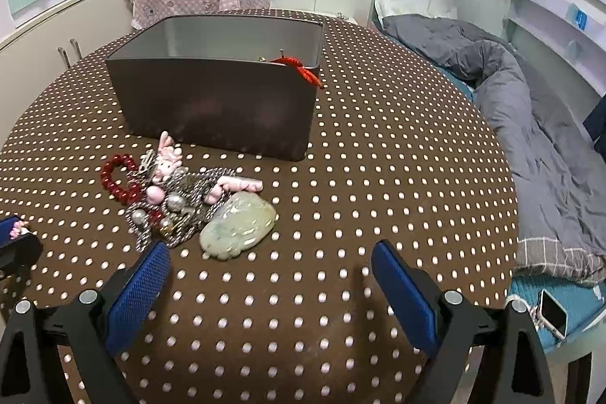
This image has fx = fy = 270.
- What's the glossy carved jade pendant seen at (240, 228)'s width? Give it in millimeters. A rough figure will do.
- 28 millimetres
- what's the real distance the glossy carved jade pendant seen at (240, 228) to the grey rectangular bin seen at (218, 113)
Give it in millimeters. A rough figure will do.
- 73 millimetres
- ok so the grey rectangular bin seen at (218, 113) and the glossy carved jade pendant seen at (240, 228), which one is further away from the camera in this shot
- The grey rectangular bin
